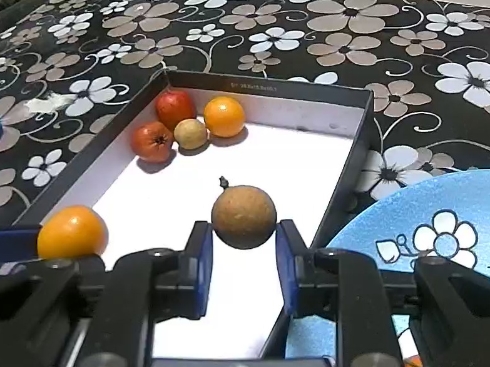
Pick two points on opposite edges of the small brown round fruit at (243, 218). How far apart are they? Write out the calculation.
True size ≈ 2.1 cm
Edge pixels: (235, 248), (252, 186)
Apparent size = √((252 - 235)² + (248 - 186)²) = 64 px
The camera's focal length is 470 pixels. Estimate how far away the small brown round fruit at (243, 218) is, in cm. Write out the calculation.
Distance = focal length × true size / apparent size = 470 × 2.1 / 64 = 15.4 cm
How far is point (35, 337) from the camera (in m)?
0.061
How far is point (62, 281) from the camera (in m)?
0.080
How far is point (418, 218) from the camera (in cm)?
24.0
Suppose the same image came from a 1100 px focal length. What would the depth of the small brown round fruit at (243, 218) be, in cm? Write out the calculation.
Distance = focal length × true size / apparent size = 1100 × 2.1 / 64 = 36.1 cm
